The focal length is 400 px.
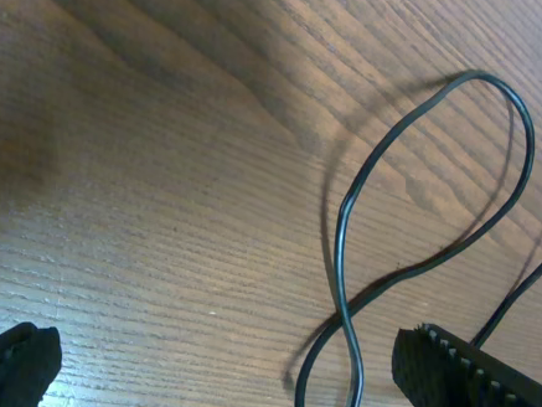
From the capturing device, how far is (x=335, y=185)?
0.206 m

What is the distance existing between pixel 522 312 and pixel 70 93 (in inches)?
13.63

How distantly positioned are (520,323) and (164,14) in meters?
0.332

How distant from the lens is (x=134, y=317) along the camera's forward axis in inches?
6.13

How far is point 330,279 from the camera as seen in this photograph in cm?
21.2

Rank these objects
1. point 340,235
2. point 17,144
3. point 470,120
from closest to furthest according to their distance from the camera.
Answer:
point 17,144 → point 340,235 → point 470,120

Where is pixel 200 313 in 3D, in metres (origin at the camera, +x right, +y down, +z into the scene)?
(-0.031, 0.048, 0.172)

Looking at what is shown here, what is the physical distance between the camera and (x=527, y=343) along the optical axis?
0.337 m

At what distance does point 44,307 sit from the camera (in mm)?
137

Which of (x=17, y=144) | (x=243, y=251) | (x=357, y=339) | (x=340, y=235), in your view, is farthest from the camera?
(x=357, y=339)

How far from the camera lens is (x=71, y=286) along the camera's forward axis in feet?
0.463

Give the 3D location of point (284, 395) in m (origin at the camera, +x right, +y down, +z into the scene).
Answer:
(0.006, 0.097, 0.204)

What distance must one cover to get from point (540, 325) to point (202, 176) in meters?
0.321

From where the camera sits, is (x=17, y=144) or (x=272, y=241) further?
(x=272, y=241)

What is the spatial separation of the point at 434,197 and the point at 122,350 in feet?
0.633

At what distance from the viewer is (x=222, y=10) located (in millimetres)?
162

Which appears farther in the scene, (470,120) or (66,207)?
(470,120)

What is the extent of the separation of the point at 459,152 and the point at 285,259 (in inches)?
5.45

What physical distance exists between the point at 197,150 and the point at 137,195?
3.1cm

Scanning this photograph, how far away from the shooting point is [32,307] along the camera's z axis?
5.29 inches

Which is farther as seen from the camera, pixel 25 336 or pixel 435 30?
pixel 435 30

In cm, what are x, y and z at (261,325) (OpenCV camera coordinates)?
(-0.5, 5.8, 19.1)

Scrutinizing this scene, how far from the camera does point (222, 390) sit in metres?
0.183
